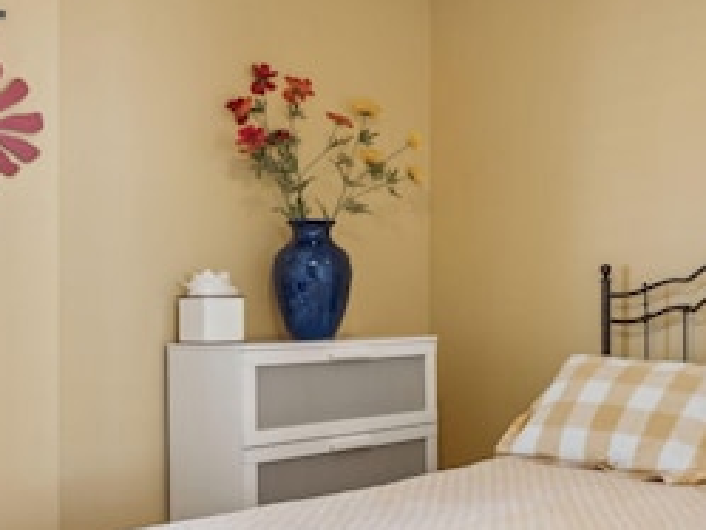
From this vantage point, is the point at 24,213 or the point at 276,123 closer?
the point at 24,213

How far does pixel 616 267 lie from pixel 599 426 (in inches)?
34.3

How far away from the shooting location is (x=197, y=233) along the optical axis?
12.4 ft

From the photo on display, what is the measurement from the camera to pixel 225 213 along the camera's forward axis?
387 cm

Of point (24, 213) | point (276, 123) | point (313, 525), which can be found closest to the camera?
point (313, 525)

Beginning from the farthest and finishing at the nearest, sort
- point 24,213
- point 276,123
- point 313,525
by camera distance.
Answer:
1. point 276,123
2. point 24,213
3. point 313,525

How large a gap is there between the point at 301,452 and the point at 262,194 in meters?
0.97

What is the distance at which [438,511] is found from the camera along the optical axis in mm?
2513

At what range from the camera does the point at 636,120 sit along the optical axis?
12.2 ft

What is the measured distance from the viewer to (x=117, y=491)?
3.56 meters

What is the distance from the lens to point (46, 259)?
328 centimetres

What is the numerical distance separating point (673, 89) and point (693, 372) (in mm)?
1058

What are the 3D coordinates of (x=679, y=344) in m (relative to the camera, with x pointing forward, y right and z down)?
(3.55, 1.11, 0.27)

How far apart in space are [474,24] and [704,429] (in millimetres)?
2069

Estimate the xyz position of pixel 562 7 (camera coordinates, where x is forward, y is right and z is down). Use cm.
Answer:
(397, 78, -96)

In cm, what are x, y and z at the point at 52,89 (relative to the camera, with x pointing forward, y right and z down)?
(332, -84, -50)

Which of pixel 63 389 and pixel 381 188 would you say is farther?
pixel 381 188

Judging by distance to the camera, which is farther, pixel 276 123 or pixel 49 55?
pixel 276 123

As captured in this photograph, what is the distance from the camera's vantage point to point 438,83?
446 centimetres

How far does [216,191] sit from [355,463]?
1.04 m

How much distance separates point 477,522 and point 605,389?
3.15 ft

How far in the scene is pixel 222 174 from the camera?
12.7ft

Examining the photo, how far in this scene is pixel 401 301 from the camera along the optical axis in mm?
4355
